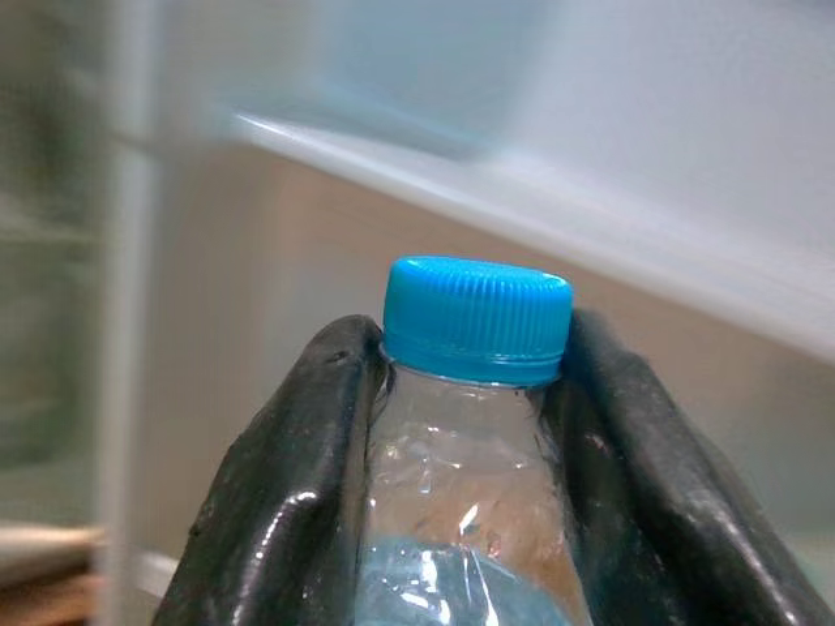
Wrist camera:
**Question:** Do you know how wide the blue cap at (x=465, y=320) is?
**Answer:** 1.8 cm wide.

**Question:** Before I go further, how long is the blue cap at (x=465, y=320)?
**Answer:** I'd put the blue cap at (x=465, y=320) at 2.9 cm.

**Question:** How far is the blue cap at (x=465, y=320) from me, looking through this camera?
**Answer:** Around 7.8 cm.

